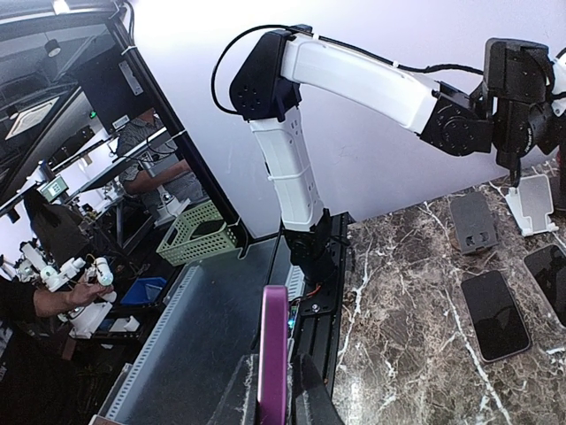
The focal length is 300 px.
<question>Does the camera see the spot at (219, 34) from a shorter distance than the spot at (430, 401)? Answer yes or no.</question>
<answer>no</answer>
<question>Does the camera see the spot at (232, 307) from a shorter distance than the spot at (385, 34)? Answer yes or no.</question>
<answer>no</answer>
<question>Could you estimate how far the spot at (345, 295) is from the camera?</question>
<answer>roughly 20.5 inches</answer>
<question>I'd like the distance from the camera to the spot at (186, 13).</question>
<answer>roughly 21.7 inches</answer>
<question>How far do you reckon the spot at (108, 387) is from the spot at (232, 307)?</question>
<answer>roughly 15.5 inches</answer>
<question>The spot at (108, 387) is how far from the camera?</question>
<answer>roughly 23.2 inches</answer>
